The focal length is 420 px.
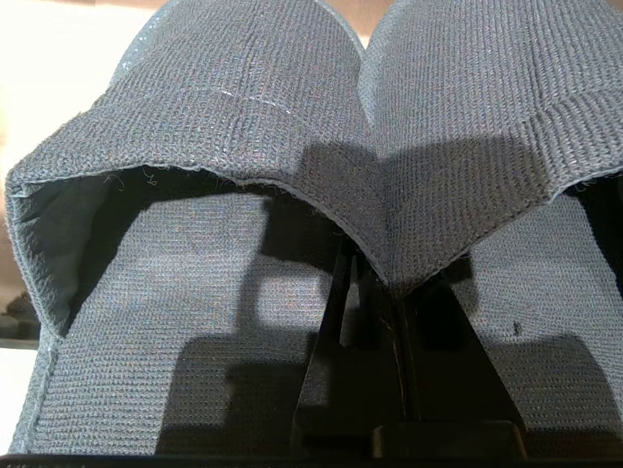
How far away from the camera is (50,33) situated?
1.845 ft

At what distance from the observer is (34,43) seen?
0.565 m

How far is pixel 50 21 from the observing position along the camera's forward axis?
0.562 m

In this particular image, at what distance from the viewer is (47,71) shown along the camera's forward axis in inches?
22.25

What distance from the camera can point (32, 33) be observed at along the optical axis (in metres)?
0.564

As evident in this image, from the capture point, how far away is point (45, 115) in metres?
0.568

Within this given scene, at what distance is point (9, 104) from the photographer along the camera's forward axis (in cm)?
57.0
